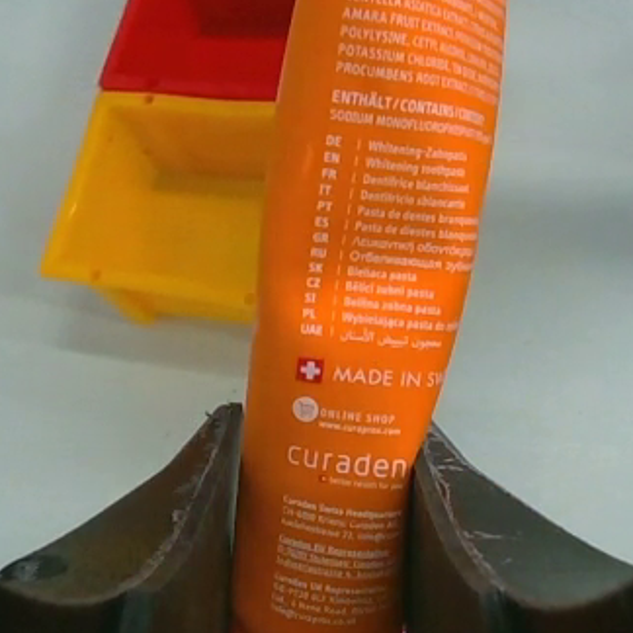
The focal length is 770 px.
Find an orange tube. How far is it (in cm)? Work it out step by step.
Location: (389, 90)
Edges: (260, 293), (457, 319)
Span in pixels = √((457 - 260)² + (319 - 293)²) = 199 px
Physical span ≈ 2.8 cm
Depth = focal length · physical span / span in pixels = 770 · 2.8 / 199 = 10.8 cm
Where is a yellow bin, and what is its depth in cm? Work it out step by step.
Location: (159, 219)
Edges: (144, 322), (168, 96)
Span in pixels = √((168 - 144)² + (322 - 96)²) = 227 px
Physical span ≈ 13.4 cm
Depth = focal length · physical span / span in pixels = 770 · 13.4 / 227 = 45.5 cm
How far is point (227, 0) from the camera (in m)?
0.519
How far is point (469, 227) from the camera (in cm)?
10.7
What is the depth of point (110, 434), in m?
0.462
